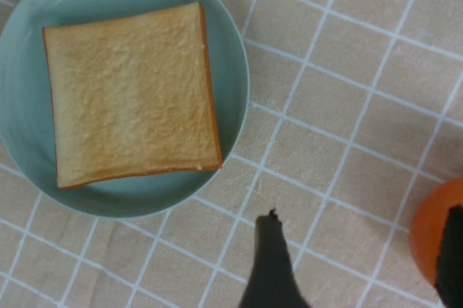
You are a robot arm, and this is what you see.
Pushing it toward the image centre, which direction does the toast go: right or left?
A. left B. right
B
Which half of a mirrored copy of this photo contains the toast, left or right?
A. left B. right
B
